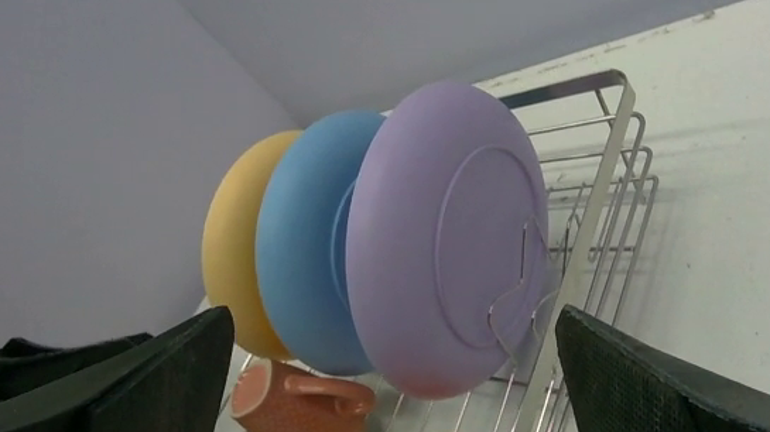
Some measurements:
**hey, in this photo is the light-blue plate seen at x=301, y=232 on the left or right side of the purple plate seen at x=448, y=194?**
Left

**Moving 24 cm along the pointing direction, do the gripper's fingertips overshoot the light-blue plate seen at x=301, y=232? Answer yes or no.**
Yes

